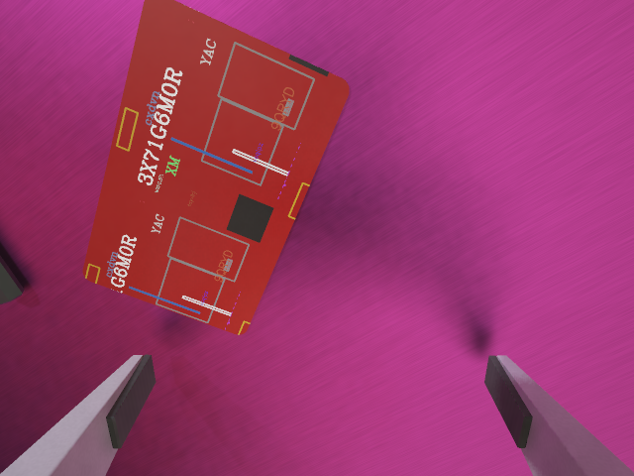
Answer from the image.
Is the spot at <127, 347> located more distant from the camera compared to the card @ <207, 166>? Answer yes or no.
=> Yes.
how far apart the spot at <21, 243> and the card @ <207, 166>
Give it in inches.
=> Approximately 2.6in.
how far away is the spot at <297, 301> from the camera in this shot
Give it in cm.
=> Approximately 13.8cm.
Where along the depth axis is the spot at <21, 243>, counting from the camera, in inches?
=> Approximately 5.3in.
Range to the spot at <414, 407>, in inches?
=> Approximately 6.0in.
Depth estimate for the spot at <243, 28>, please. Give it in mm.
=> Approximately 108mm.
